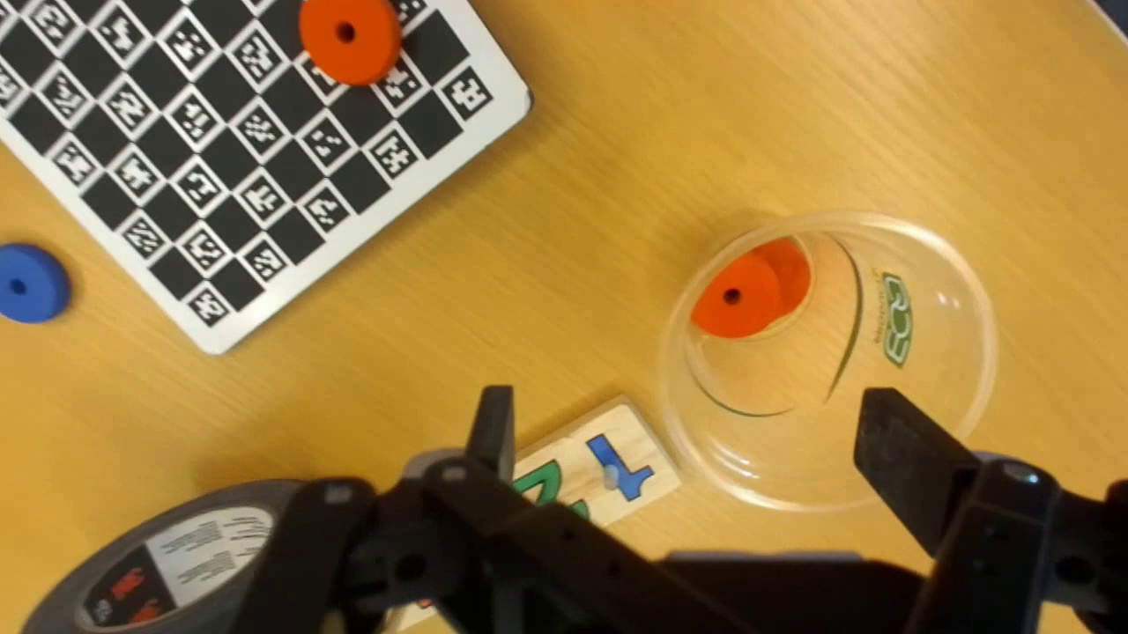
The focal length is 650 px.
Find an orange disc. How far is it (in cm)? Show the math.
Location: (350, 27)
Edges: (303, 42), (400, 42)
Apparent size = 400 − 303 = 97 px
Actual size ≈ 3.7 cm
Depth = focal length × actual size / apparent size = 650 × 3.7 / 97 = 24.8 cm
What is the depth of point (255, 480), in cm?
34.3
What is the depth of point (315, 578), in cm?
8.8
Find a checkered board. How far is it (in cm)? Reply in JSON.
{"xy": [233, 165], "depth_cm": 27.5}
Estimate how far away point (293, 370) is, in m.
0.320
